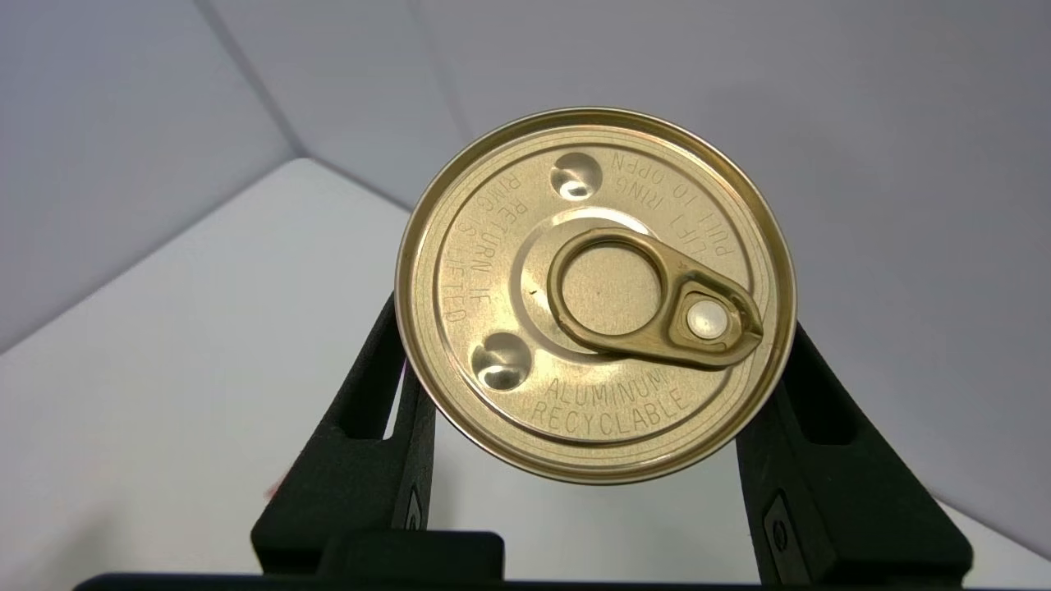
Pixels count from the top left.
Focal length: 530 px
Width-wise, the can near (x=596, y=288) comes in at 6.9 centimeters.
